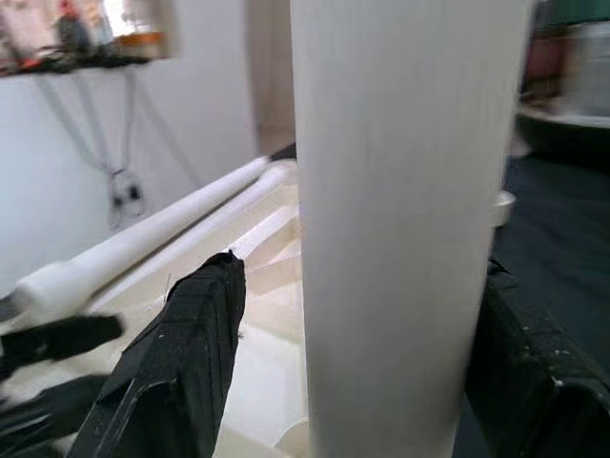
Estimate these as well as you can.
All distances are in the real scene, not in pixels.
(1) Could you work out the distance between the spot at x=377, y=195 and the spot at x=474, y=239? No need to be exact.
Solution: 2 cm
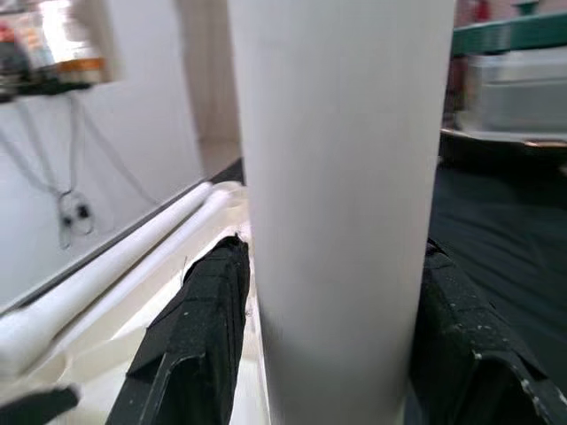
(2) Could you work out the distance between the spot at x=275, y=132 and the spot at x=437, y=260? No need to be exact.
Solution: 5 cm
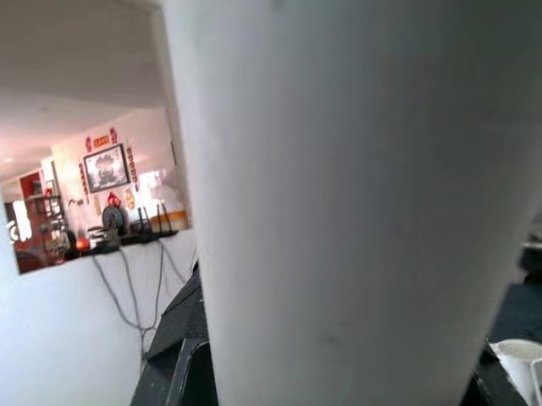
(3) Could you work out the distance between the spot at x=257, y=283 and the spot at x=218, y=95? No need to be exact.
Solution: 3 cm
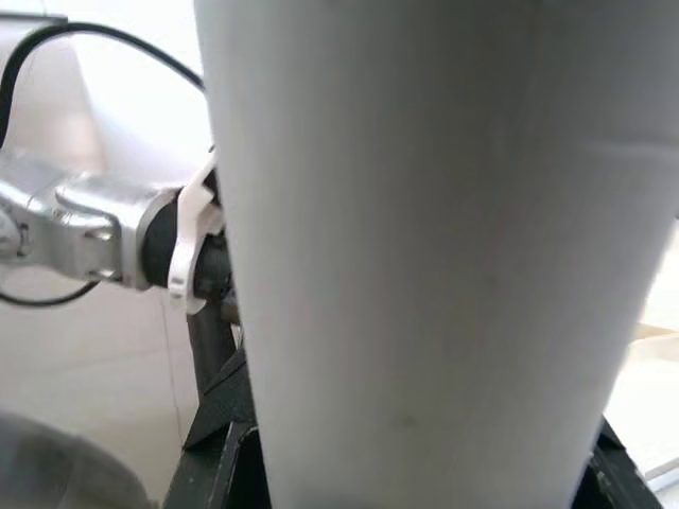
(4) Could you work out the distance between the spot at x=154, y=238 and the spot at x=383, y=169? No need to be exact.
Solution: 21 cm
